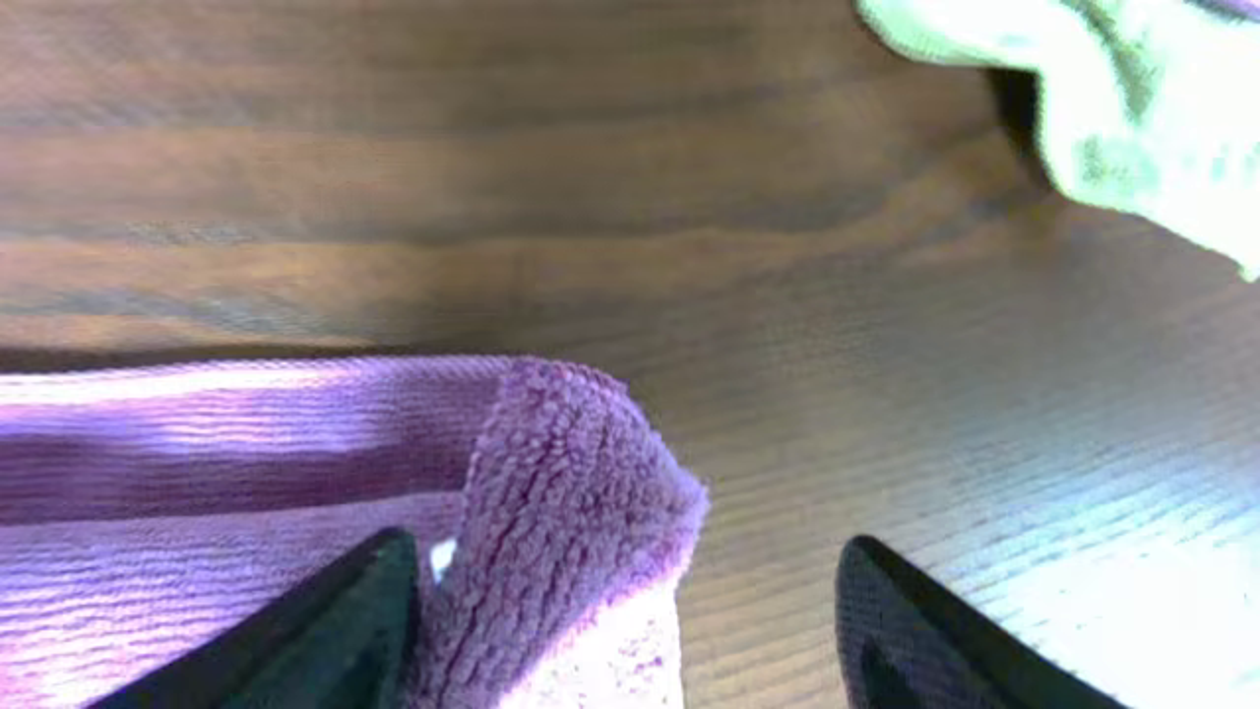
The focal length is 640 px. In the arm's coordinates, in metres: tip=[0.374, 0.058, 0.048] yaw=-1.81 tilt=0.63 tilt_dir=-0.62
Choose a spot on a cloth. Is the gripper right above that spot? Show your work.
Cloth: pixel (199, 479)
Going straight down, the gripper lands at: (618, 582)
Offset right in the image ≈ -0.074 m
Offset up in the image ≈ 0.014 m
Image right, in the arm's axes = (cos(yaw), sin(yaw)) = (cos(-1.81), sin(-1.81)) = (-0.237, -0.972)
Image up, in the arm's axes = (-sin(yaw), cos(yaw)) = (0.972, -0.237)
Move = offset right × image right + offset up × image up = -0.074 × (-0.237, -0.972) + 0.014 × (0.972, -0.237) = (0.031, 0.069) m
Goal = tip + move = (0.374, 0.058) + (0.031, 0.069) = (0.405, 0.127) m
Distance to move = √(0.031² + 0.069²) = 0.076 m
Lined up (within 0.02 m)? 0.076 ≥ 0.02, so no
